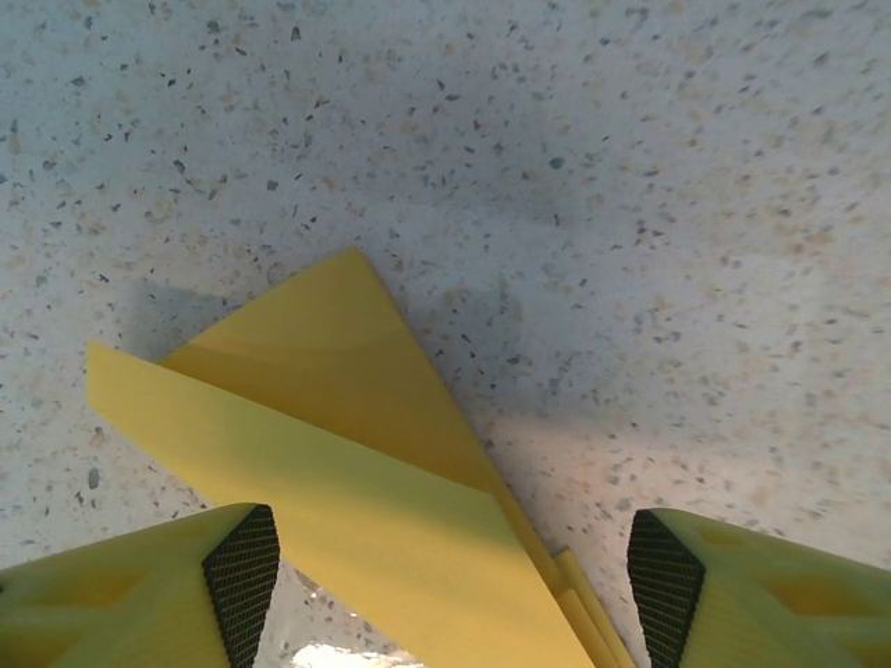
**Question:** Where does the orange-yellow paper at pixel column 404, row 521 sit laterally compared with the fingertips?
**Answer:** My estimate is 0.4in to the left.

